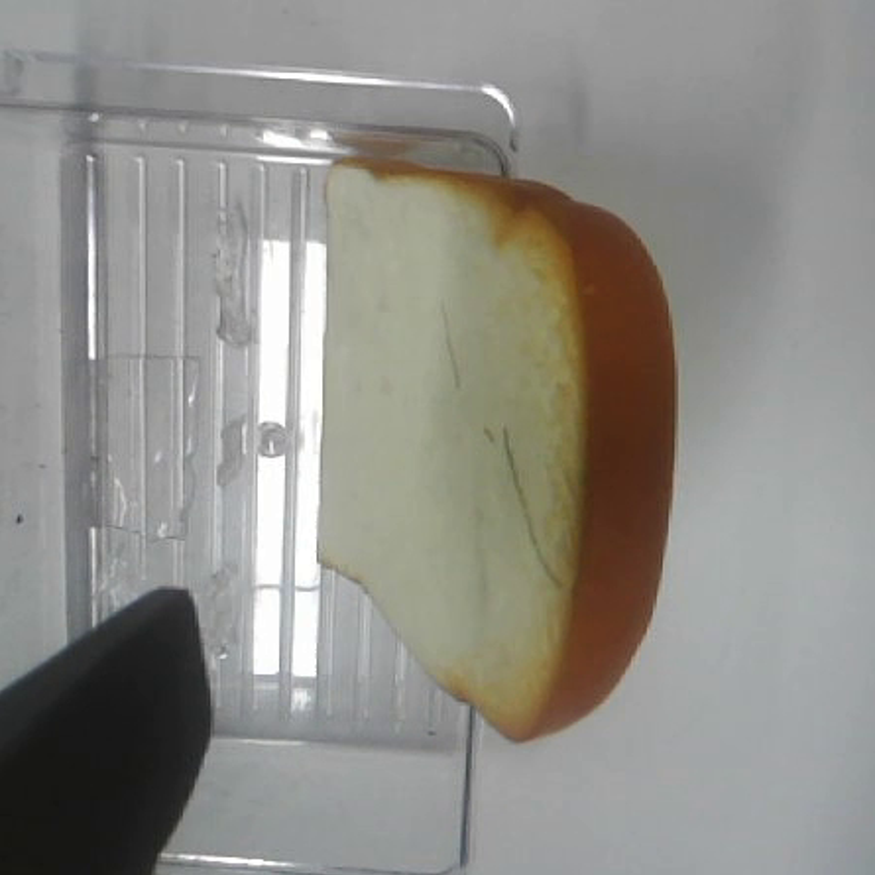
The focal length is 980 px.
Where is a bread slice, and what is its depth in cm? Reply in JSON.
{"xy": [498, 404], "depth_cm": 17.7}
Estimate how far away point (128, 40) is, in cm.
26.1
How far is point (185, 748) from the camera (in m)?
0.11
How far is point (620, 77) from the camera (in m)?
0.26
